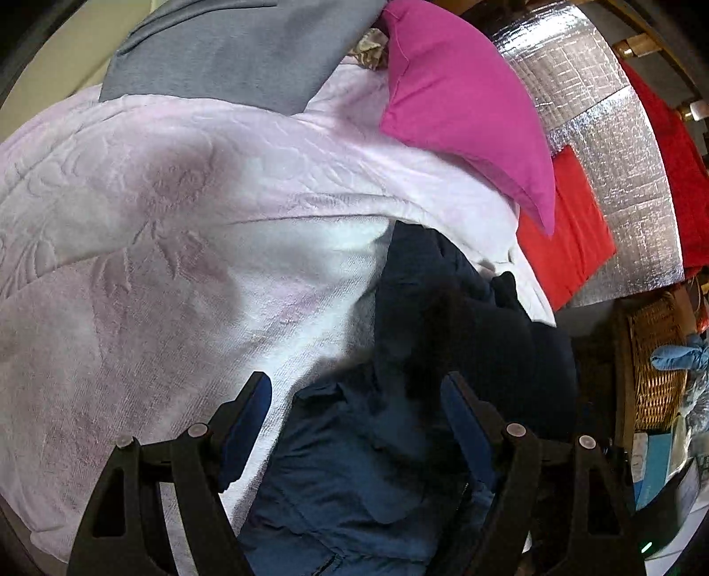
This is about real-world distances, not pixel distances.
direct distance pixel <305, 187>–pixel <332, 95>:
18 centimetres.
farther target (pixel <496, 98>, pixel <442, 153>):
Pixel <442, 153>.
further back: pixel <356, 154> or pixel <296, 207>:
Pixel <356, 154>.
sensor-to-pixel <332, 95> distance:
29 centimetres.
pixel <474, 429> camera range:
7 centimetres.
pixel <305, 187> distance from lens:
24 centimetres.
